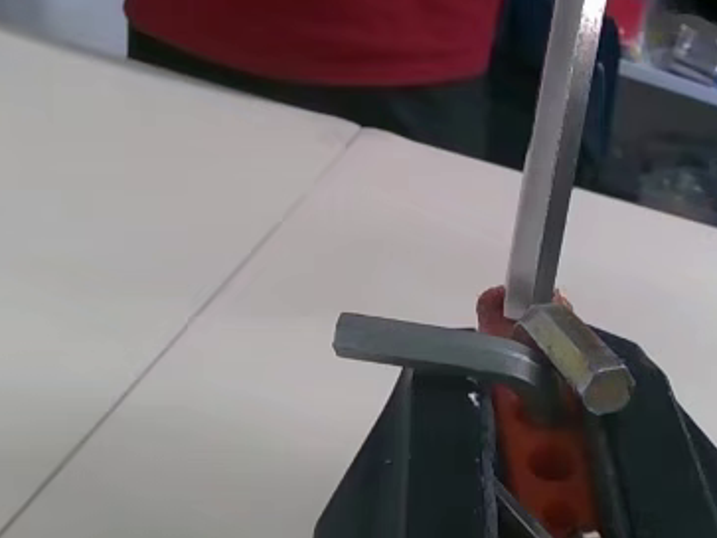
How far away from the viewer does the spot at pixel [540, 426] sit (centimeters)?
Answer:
~7.4 centimeters
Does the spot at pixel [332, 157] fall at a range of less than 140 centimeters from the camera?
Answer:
Yes
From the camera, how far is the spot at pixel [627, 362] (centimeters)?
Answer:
~7.6 centimeters
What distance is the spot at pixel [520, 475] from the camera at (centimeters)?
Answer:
~7.1 centimeters
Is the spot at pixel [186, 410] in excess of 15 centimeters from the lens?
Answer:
Yes
